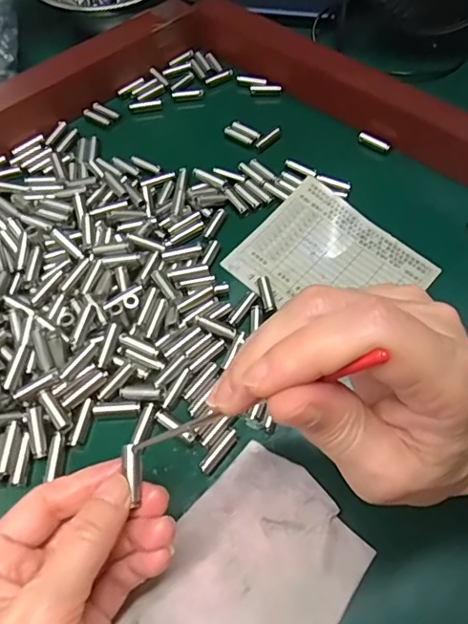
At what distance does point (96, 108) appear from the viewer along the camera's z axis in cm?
40.3

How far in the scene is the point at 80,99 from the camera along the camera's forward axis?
0.40 meters

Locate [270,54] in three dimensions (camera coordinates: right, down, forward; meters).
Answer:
(0.029, -0.205, 0.405)

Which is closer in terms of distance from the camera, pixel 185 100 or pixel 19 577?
pixel 19 577

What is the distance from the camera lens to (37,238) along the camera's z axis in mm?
336

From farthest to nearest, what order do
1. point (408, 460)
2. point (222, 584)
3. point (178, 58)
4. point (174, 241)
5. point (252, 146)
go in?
point (178, 58) → point (252, 146) → point (174, 241) → point (222, 584) → point (408, 460)

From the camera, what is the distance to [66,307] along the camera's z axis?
31.0 centimetres

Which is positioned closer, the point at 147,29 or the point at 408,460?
the point at 408,460

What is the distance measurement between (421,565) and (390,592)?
0.02 meters

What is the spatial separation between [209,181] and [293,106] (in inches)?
4.14

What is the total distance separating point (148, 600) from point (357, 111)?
0.34m

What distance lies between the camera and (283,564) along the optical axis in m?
0.26

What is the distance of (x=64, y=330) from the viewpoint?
30.1 cm

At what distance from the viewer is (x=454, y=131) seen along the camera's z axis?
0.34 meters

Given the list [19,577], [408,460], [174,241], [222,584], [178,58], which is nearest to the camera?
[408,460]

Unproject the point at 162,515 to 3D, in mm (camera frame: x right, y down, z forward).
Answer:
(-28, 81, 227)

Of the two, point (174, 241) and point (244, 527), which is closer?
point (244, 527)

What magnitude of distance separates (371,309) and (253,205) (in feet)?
0.75

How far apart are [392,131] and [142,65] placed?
0.20 meters

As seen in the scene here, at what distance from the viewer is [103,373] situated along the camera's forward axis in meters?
0.30

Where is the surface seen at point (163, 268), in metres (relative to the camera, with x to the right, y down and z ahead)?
(-0.043, -0.028, 0.331)

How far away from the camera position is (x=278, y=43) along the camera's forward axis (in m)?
0.40

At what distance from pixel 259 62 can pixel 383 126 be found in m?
0.12
